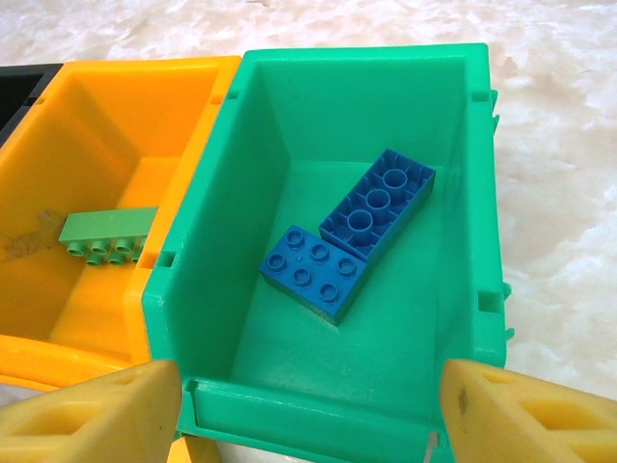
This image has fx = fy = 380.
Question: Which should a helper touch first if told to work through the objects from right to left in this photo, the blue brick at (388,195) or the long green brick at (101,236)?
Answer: The blue brick

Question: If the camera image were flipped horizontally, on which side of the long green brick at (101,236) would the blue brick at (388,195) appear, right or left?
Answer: Left

